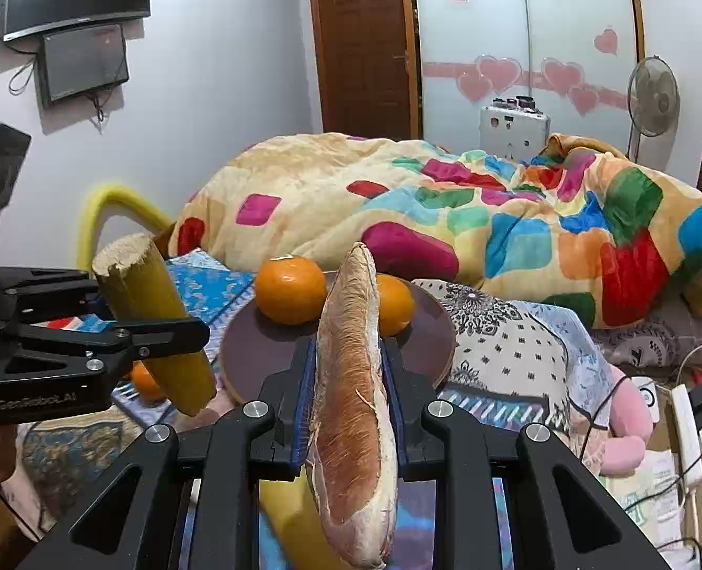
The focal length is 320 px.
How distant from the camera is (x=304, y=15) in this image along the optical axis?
204.0 centimetres

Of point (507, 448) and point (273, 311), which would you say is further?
point (273, 311)

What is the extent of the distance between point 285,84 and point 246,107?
1.849ft

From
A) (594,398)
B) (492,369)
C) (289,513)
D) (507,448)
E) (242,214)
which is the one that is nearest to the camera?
(507,448)

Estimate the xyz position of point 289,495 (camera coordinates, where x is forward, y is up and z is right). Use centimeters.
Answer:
(14.0, -11.0, -3.1)

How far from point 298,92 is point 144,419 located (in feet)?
8.953

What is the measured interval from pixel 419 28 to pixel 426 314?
2002mm

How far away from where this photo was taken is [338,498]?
0.067 meters

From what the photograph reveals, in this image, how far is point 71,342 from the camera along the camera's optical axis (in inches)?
3.39

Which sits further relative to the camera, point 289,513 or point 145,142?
point 145,142

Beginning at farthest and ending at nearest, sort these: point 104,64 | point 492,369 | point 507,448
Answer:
point 104,64 > point 492,369 > point 507,448

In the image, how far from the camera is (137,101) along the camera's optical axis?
1.041 meters

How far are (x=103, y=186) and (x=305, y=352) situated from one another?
140.9 centimetres

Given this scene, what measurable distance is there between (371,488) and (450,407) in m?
0.029

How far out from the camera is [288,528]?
0.124m

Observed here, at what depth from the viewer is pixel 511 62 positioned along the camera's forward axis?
4.568ft

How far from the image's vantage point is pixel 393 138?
2484mm

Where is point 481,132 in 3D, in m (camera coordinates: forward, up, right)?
(1.456, 0.784, 0.686)

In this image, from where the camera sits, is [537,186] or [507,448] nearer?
[507,448]

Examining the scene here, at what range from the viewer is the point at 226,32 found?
1.396 meters

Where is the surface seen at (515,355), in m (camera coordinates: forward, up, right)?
(0.239, -0.059, 0.136)

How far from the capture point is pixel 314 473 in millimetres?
77

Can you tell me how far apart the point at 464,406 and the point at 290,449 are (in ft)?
0.577
